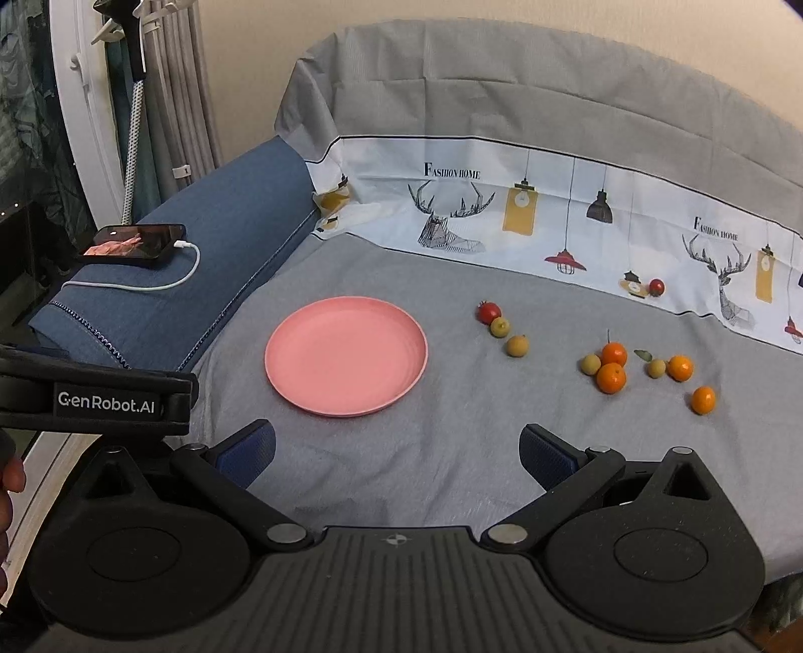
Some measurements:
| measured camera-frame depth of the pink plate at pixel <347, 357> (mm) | 468 |
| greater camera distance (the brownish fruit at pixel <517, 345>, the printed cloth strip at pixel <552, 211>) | printed cloth strip |
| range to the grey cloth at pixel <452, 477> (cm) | 35.2 |
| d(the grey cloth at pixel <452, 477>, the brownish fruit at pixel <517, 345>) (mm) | 200 |
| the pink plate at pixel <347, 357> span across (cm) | 20.1 |
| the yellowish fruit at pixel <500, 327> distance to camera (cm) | 50.0 |
